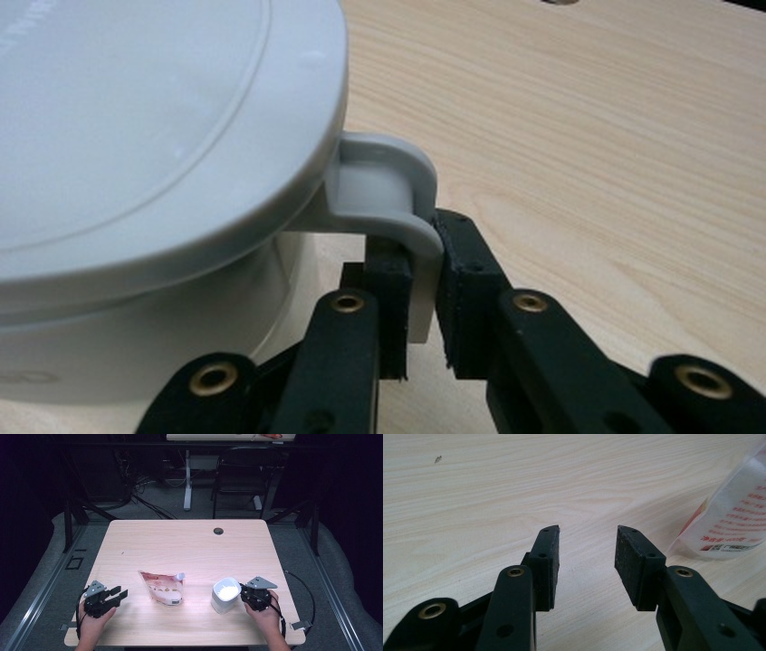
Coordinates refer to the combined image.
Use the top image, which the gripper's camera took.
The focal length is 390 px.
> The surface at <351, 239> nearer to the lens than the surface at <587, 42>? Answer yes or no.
Yes.
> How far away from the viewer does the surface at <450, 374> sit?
Its depth is about 0.145 metres.
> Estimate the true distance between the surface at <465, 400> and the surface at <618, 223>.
I get 0.119 metres.
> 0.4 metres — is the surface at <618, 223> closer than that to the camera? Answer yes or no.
Yes.
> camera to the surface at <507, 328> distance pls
It's about 0.067 metres away.
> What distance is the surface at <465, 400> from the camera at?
The depth is 0.140 metres.
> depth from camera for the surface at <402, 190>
Depth: 0.092 metres.
